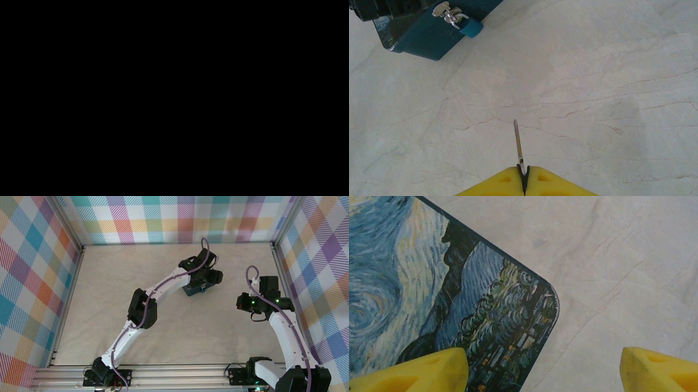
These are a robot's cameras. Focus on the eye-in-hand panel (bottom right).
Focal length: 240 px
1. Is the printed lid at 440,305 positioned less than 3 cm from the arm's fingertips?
no
